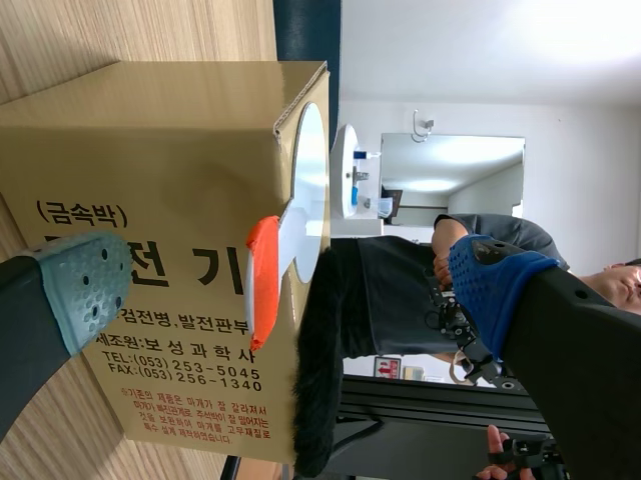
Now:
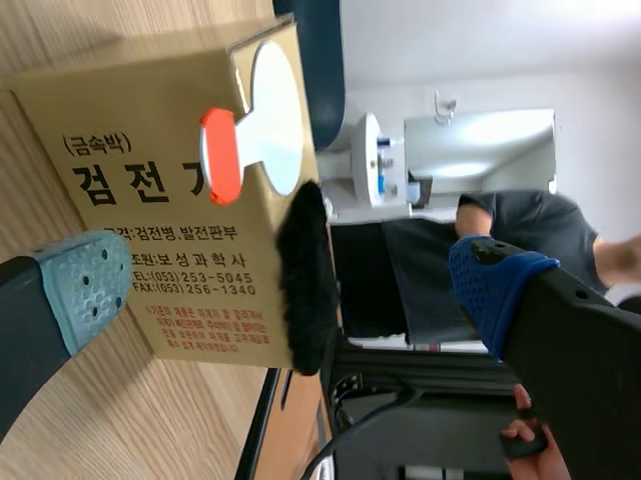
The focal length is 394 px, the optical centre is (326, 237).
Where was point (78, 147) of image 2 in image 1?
[56, 214]
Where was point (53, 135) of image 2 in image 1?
[23, 197]
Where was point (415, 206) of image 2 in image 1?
[385, 221]
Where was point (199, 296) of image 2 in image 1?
[191, 385]
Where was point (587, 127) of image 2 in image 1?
[554, 159]
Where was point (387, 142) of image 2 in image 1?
[363, 155]
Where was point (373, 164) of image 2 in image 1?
[348, 175]
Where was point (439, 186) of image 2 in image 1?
[407, 199]
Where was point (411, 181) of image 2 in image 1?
[384, 195]
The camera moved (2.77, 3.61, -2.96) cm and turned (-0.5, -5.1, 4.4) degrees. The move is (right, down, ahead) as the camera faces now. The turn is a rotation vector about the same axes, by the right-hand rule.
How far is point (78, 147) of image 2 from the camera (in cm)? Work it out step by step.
Same point in image 1: (56, 214)
Lens distortion: small
Without the rotation = (56, 214) rotated by (0.5, 5.1, -4.4) degrees = (104, 230)
Shift in y = 230 − 147 = 83 px
Pixels from centre = 230 − 237 = -7 px
Depth = (focal length × move down − pixels from centre × move ahead) ÷ shift = (394 × 3.61 − (-7) × (-2.96)) ÷ 83 = (1422.34 − 20.72) ÷ 83 = 1401.62 ÷ 83 = 16.9 cm
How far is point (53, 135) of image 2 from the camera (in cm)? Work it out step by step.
Same point in image 1: (23, 197)
Lens distortion: small
Without the rotation = (23, 197) rotated by (0.5, 5.1, -4.4) degrees = (73, 217)
Shift in y = 217 − 135 = 82 px
Pixels from centre = 217 − 237 = -20 px
Depth = (focal length × move down − pixels from centre × move ahead) ÷ shift = (394 × 3.61 − (-20) × (-2.96)) ÷ 82 = (1422.34 − 59.2) ÷ 82 = 1363.14 ÷ 82 = 16.6 cm
